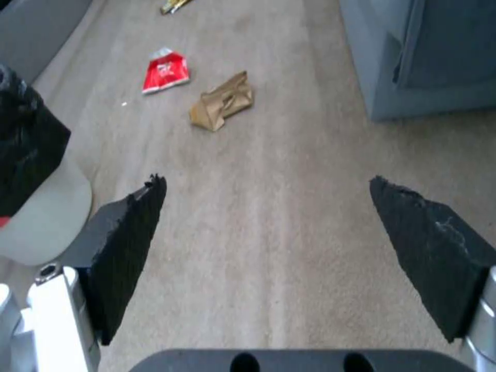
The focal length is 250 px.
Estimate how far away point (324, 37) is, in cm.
76.2
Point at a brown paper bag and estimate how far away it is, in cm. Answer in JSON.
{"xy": [222, 101], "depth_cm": 67.7}
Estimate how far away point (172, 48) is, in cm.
92.8
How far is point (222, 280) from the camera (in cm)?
48.5
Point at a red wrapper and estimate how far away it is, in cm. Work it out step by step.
Pixel: (166, 70)
Endpoints: (145, 74), (186, 61)
Span in pixels = √((186 − 145)² + (74 − 61)²) = 43 px
Actual span ≈ 14.7 cm
Depth = focal length × actual span / span in pixels = 250 × 14.7 / 43 = 85.5 cm
